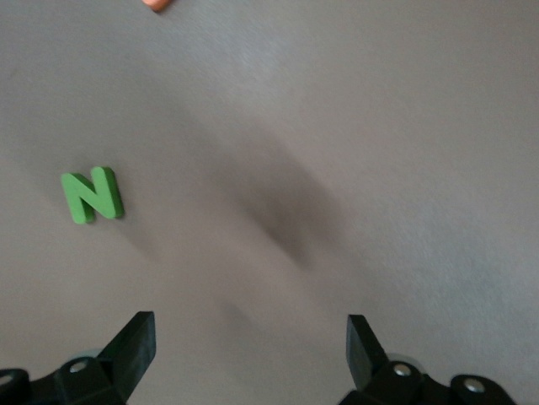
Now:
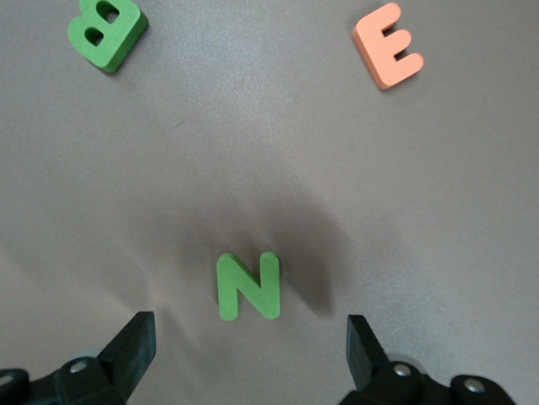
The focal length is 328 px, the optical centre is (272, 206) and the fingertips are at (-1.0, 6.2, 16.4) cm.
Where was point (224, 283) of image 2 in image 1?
[69, 193]
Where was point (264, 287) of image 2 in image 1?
[98, 193]
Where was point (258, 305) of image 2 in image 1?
[98, 208]
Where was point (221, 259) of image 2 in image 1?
[64, 176]
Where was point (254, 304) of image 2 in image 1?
[95, 207]
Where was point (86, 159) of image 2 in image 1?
out of view
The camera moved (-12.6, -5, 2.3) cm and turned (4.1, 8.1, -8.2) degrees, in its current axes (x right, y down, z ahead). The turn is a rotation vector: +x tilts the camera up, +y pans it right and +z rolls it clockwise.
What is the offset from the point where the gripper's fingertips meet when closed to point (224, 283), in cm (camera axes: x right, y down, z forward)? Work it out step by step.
Match in image 1: (69, 193)
Lens distortion: small
Corrected for the turn = (69, 193) rotated by (-4.1, -8.1, 8.2) degrees = (2, 181)
Disparity in x = 2 − 224 = -222 px
Pixels from centre = 2 − 272 = -270 px
Depth = (focal length × move right − pixels from centre × move ahead) ÷ disparity = (328 × (-12.6) − (-270) × 2.3) ÷ (-222) = (-4132.8 − (-621)) ÷ (-222) = -3511.8 ÷ (-222) = 15.8 cm
Right of the camera = (x − centre x) × depth ÷ focal length = (224 − 272) × 15.8 ÷ 328 = -2.3 cm
Down from the camera = (y − centre y) × depth ÷ focal length = (283 − 206) × 15.8 ÷ 328 = 3.7 cm
From the fingertips = (right, down, depth) − fingertips = (-2.3, 3.7, 15.8) − (-1.0, 6.2, 16.4) = (-1.3, -2.5, -0.6) cm
Is that point where the fingertips would close? no
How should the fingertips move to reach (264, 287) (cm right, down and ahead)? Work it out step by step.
Match in image 1: (98, 193)
Lens distortion: small
Corrected for the turn = (98, 193) rotated by (-4.1, -8.1, 8.2) degrees = (37, 186)
Disparity in x = 37 − 264 = -227 px
Pixels from centre = 37 − 272 = -235 px
Depth = (focal length × move right − pixels from centre × move ahead) ÷ disparity = (328 × (-12.6) − (-235) × 2.3) ÷ (-227) = (-4132.8 − (-540.5)) ÷ (-227) = -3592.3 ÷ (-227) = 15.8 cm
Right of the camera = (x − centre x) × depth ÷ focal length = (264 − 272) × 15.8 ÷ 328 = -0.4 cm
Down from the camera = (y − centre y) × depth ÷ focal length = (287 − 206) × 15.8 ÷ 328 = 3.9 cm
From the fingertips = (right, down, depth) − fingertips = (-0.4, 3.9, 15.8) − (-1.0, 6.2, 16.4) = (0.6, -2.3, -0.6) cm
Is that point where the fingertips would close? no
